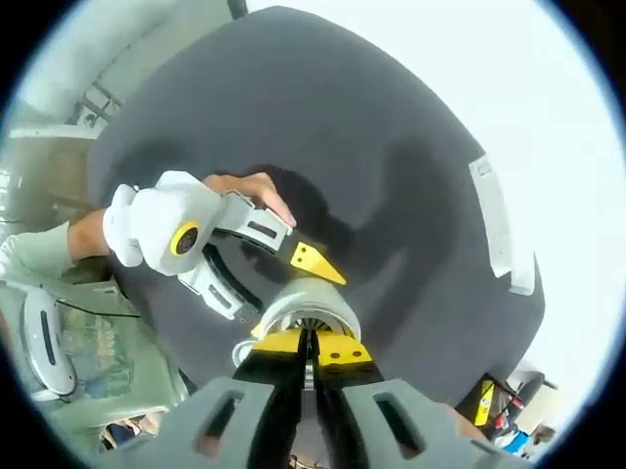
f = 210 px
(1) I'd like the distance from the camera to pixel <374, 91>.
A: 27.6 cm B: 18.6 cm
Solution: A
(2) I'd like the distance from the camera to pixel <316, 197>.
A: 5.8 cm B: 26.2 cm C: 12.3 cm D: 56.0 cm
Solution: B
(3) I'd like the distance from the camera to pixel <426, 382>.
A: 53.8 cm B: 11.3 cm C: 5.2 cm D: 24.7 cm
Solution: D
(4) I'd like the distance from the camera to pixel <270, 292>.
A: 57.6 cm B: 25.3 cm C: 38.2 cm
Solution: B
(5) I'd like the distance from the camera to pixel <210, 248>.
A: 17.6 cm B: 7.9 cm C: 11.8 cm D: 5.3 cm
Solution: A
